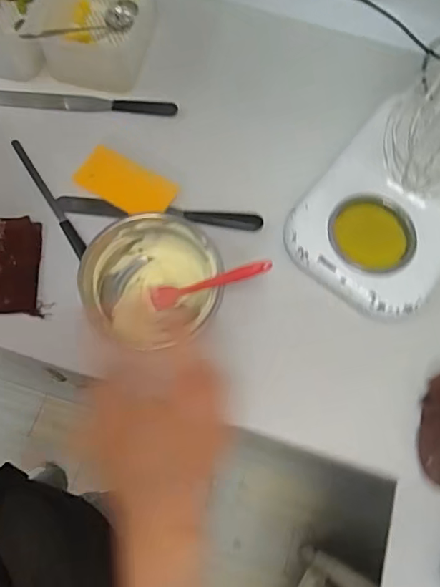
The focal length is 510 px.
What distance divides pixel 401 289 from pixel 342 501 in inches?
31.72

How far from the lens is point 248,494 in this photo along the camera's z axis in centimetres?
137.3

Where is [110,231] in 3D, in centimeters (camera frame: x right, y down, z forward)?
(-14.8, -8.4, 68.2)

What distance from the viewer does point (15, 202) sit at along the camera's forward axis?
2.452ft

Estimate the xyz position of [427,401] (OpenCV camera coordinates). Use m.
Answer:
(0.277, 0.143, 0.687)

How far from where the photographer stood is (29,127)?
2.687 feet

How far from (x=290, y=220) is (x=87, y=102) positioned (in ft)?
1.30

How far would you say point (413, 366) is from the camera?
712 mm

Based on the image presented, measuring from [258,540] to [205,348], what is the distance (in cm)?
82.9

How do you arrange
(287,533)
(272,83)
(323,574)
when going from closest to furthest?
(272,83) → (323,574) → (287,533)

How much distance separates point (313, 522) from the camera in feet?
4.34

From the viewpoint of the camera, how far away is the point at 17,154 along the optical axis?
78.7 cm

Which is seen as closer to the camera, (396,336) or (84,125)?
(396,336)

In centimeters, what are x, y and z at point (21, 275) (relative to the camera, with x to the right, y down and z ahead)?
(-28.2, -2.7, 72.0)

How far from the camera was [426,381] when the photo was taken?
71.0cm

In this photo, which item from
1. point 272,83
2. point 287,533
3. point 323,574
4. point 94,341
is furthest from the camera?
point 287,533

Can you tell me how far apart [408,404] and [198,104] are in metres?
0.56

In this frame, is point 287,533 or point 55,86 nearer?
point 55,86

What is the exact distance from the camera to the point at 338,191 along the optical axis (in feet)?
2.47

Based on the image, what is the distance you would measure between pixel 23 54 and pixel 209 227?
1.285 ft

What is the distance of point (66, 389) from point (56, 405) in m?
0.05

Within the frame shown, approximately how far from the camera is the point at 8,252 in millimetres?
726

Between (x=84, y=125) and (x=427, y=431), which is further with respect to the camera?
(x=84, y=125)
